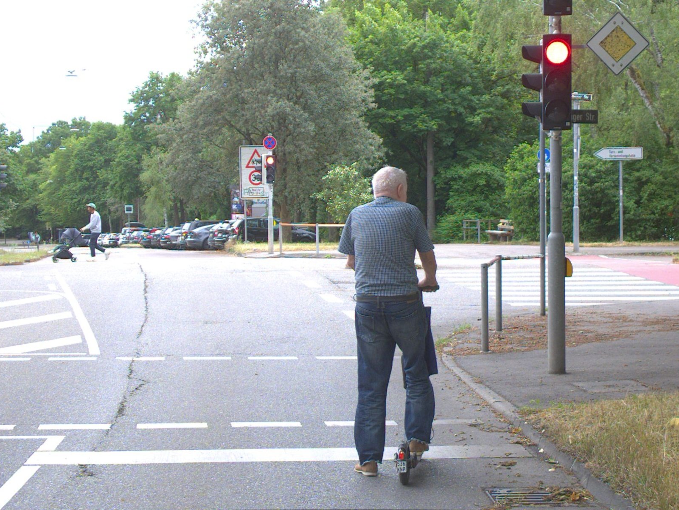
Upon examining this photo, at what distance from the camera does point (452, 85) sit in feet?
202

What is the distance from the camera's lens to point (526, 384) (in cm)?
1308

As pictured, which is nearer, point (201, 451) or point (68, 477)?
point (68, 477)

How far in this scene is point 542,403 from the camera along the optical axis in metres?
11.7

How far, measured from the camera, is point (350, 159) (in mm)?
53911

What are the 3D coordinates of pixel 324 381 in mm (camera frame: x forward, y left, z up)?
(13687, 143, -1179)

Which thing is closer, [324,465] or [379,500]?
[379,500]

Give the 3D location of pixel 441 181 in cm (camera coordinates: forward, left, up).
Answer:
(6368, -448, 319)

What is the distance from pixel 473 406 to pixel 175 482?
396cm

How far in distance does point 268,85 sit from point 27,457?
43.9 m

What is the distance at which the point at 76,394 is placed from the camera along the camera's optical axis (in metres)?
12.7

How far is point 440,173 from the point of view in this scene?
2507 inches

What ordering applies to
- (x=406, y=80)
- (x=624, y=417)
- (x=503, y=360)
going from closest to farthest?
(x=624, y=417) < (x=503, y=360) < (x=406, y=80)

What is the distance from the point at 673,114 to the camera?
44.6 m

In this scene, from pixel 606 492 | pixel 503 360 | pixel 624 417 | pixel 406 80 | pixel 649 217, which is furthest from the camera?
pixel 406 80

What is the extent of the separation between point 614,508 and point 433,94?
5462cm

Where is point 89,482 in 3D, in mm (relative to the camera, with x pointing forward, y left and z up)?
(8562, 1470, -1329)

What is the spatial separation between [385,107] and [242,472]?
45.6 meters

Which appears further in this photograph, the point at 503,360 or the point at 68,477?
the point at 503,360

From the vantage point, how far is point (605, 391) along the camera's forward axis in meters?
12.2

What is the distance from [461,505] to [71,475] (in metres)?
2.41

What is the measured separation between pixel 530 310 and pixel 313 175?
3163cm

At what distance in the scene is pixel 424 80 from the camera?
62.0m
